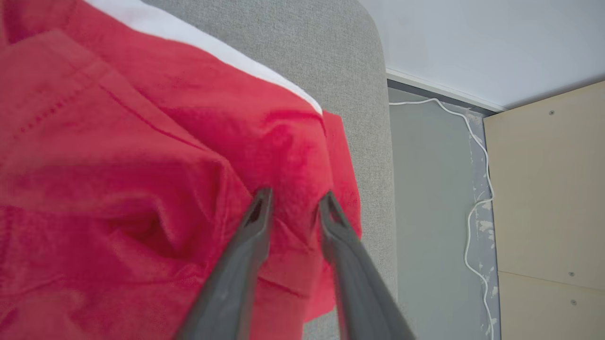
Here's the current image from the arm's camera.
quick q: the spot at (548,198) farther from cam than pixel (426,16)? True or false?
True.

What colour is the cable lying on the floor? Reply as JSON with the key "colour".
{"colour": "white"}

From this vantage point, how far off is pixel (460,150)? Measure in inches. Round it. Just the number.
27

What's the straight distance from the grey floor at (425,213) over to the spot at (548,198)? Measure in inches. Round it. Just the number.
13

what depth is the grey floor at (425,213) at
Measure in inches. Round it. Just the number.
24

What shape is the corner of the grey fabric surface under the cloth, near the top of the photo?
Rounded

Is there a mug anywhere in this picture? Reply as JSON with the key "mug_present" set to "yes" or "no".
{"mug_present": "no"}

